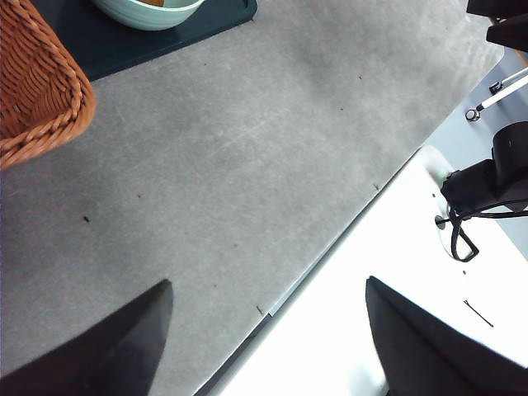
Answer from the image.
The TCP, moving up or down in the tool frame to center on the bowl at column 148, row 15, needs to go 4.1 in up.
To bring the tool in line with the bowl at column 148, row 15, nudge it left.
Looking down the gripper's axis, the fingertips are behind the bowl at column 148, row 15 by 9.4 in.
